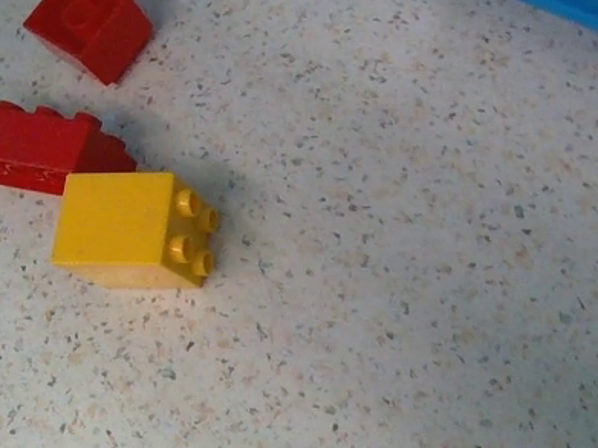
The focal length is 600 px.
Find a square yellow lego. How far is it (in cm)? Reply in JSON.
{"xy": [133, 230], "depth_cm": 19.0}
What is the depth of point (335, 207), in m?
0.22
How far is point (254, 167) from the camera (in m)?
0.23
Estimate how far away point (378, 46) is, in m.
0.23
